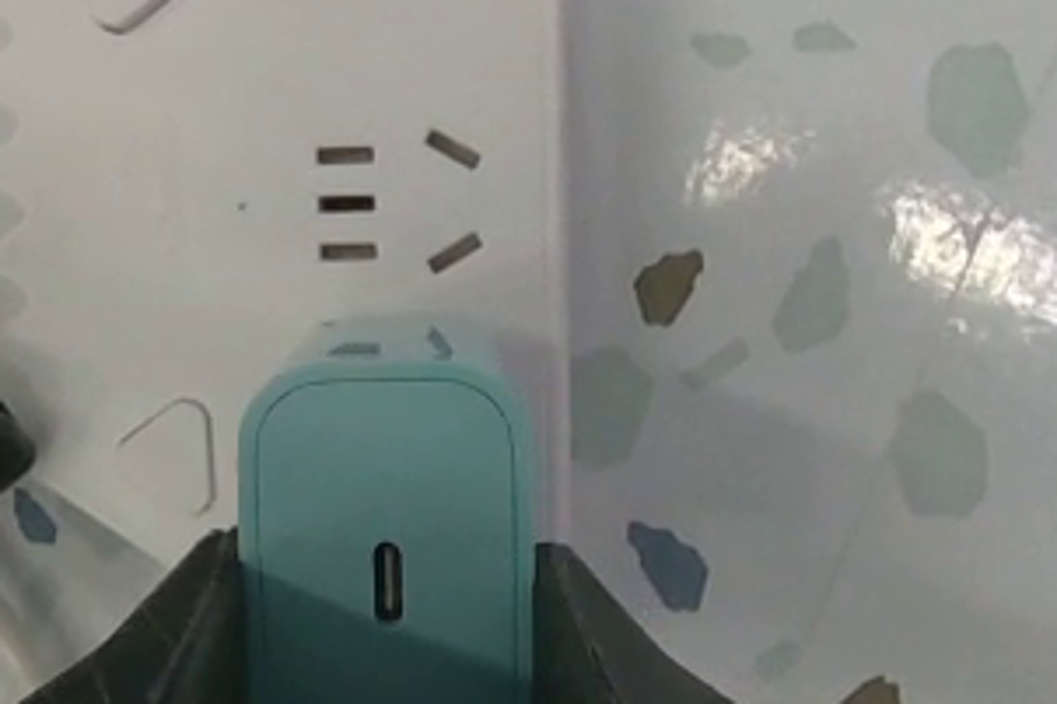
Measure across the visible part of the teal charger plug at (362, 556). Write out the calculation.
Physical size ≈ 2.7 cm
Opposite edges: (243, 556), (530, 556)
Size in the image = 530 - 243 = 287 px
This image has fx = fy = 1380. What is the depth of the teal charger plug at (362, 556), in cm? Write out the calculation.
Distance from the camera = focal length · physical size / size in the image = 1380 · 2.7 / 287 = 13.0 cm
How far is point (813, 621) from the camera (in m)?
0.21
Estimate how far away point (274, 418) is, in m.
0.13
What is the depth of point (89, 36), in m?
0.18
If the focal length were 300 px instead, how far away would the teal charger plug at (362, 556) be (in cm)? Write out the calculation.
Distance from the camera = focal length · physical size / size in the image = 300 · 2.7 / 287 = 2.8 cm
